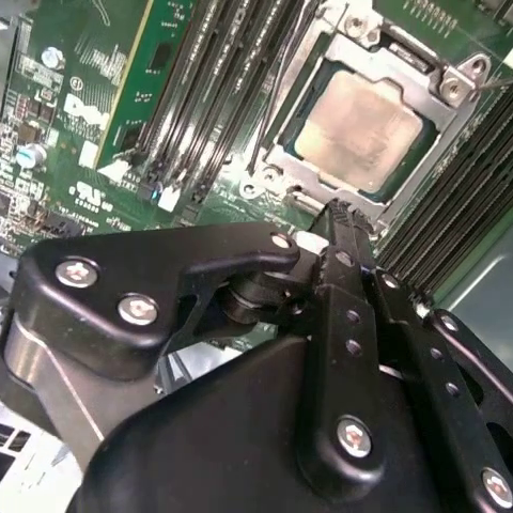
To reach the horizontal middle of the picture, the chip near [358, 134] must slide left.
Relative to the chip near [358, 134], the motherboard near [125, 114] is on the left in the image.
